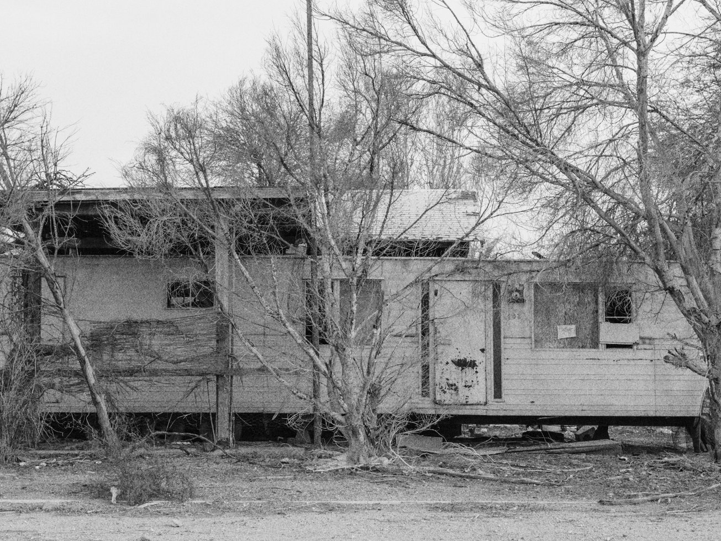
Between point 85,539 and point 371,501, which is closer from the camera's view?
point 85,539

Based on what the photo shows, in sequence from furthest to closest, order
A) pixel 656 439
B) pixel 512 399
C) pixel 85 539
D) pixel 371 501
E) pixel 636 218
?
pixel 656 439 → pixel 512 399 → pixel 636 218 → pixel 371 501 → pixel 85 539

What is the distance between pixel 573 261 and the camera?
46.8 feet

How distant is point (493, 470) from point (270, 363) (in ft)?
12.3

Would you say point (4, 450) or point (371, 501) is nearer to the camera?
point (371, 501)

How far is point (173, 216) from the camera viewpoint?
46.0ft

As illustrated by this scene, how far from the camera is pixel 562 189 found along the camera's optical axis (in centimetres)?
1290

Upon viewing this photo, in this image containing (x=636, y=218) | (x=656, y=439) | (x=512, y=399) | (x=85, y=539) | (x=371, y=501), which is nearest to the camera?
(x=85, y=539)

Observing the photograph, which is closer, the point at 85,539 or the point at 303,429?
the point at 85,539

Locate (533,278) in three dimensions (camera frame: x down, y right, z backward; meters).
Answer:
(0.11, 2.25, -15.36)

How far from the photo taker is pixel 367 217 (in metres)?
13.5

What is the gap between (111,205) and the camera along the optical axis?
1482cm

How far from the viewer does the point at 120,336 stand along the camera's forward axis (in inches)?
631

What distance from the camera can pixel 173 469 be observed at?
1190 centimetres

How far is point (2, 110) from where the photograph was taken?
1381cm

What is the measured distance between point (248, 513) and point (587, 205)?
5.38m

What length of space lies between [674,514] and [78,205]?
8416 mm

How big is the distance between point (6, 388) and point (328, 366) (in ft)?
13.8

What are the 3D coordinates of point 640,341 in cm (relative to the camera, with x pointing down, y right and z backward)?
(96, 379, -1603)

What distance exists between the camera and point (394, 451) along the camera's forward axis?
13.8 m

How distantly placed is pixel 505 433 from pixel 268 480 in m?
7.31

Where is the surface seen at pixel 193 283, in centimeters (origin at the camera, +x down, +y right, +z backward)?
(18, -225, -1608)

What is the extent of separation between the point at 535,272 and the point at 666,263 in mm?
2028
